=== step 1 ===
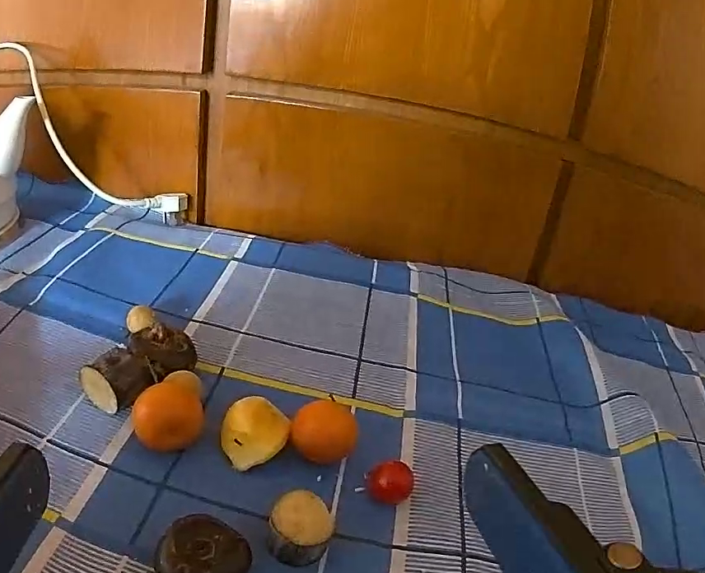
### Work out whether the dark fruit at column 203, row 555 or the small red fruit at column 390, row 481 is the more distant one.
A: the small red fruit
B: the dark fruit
A

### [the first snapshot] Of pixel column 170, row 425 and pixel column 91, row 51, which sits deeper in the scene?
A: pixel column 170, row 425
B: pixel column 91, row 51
B

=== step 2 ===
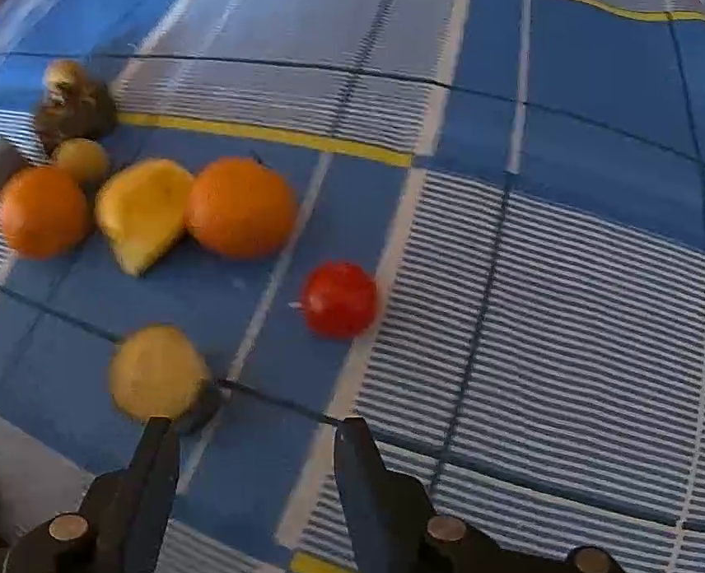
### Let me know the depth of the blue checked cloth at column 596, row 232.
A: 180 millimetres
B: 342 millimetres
A

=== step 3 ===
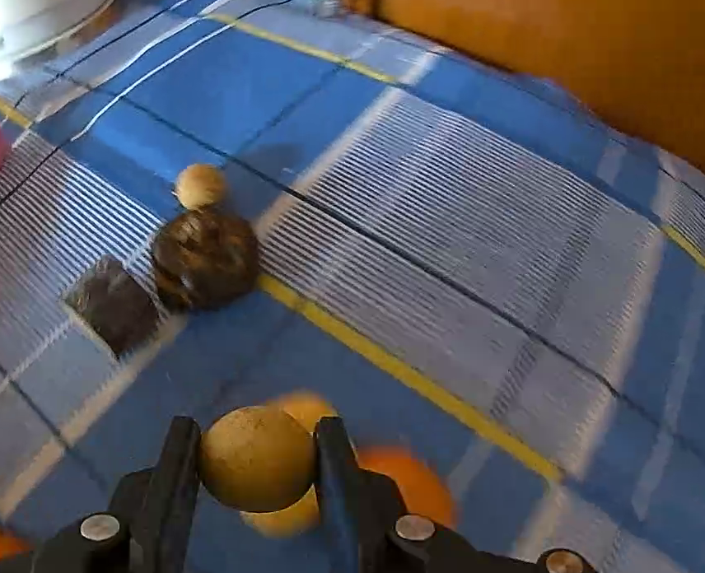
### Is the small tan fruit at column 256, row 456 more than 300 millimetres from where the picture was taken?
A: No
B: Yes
A

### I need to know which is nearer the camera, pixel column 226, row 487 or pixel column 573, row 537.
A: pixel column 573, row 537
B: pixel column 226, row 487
B

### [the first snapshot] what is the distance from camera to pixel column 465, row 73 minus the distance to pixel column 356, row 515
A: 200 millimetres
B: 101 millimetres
A

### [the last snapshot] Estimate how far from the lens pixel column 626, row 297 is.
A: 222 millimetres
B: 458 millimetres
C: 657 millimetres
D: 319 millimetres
A

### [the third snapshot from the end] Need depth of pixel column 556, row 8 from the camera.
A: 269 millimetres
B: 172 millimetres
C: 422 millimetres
C

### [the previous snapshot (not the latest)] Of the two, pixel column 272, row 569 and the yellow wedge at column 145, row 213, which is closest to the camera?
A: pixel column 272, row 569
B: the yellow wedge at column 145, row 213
A

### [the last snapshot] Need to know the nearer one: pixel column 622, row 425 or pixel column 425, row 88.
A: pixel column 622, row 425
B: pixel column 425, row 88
A

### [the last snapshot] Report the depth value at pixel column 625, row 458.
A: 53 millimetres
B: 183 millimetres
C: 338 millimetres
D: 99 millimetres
B

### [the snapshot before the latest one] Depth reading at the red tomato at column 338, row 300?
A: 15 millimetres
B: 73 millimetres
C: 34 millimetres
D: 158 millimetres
D

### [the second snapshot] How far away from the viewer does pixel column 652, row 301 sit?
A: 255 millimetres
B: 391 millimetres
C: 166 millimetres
C

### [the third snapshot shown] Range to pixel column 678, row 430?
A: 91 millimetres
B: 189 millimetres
B

